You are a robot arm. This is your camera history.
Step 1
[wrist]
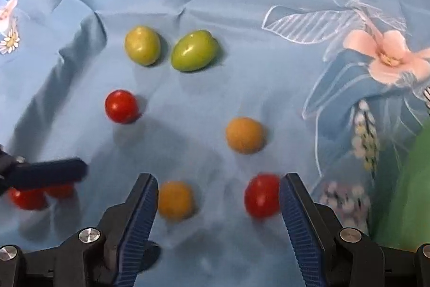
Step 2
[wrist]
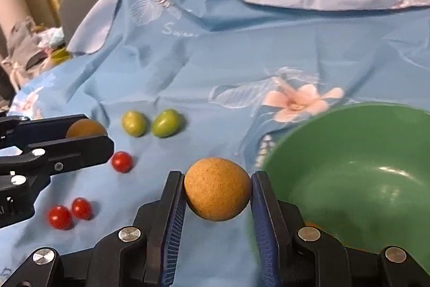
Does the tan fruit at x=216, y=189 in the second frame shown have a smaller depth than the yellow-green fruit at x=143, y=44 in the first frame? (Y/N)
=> Y
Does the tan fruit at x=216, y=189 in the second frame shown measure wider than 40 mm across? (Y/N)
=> N
